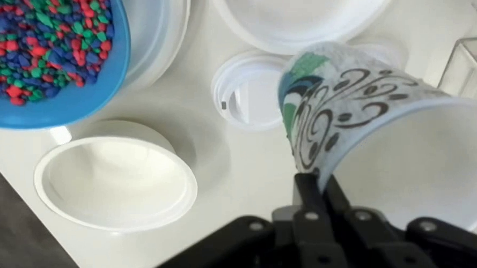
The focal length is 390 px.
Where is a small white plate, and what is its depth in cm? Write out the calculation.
Pixel: (294, 6)
Edge pixels: (218, 9), (383, 9)
Apparent size = 383 − 218 = 165 px
Real size ≈ 13.5 cm
Distance from the camera = focal length × real size / apparent size = 390 × 13.5 / 165 = 31.9 cm
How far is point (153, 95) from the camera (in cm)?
37.9
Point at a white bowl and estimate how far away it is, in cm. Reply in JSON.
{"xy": [113, 178], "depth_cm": 45.8}
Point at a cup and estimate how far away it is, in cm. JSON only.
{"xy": [413, 145], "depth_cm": 20.2}
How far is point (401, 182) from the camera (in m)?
0.206
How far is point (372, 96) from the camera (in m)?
0.163
